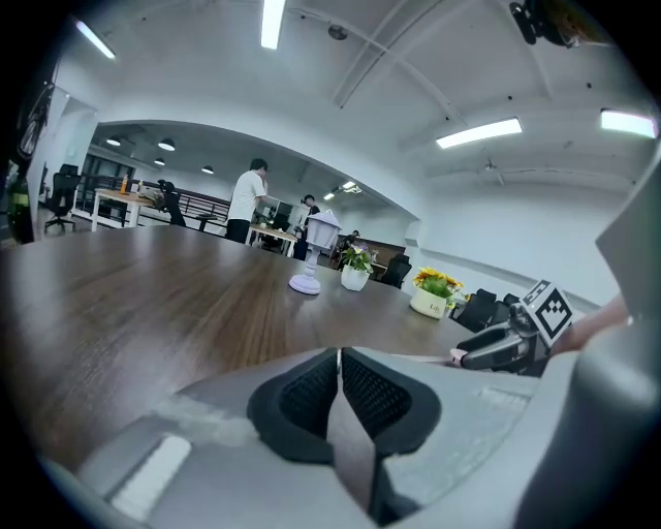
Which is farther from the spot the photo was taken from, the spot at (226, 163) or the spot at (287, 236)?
the spot at (226, 163)

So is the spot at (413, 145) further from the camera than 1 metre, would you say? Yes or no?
yes

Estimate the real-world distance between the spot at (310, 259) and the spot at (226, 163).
5.23 metres

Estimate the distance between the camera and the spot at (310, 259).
0.36 metres

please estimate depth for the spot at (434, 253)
3.12 metres

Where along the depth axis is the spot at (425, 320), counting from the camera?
0.42 metres

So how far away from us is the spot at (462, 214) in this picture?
2.56 metres

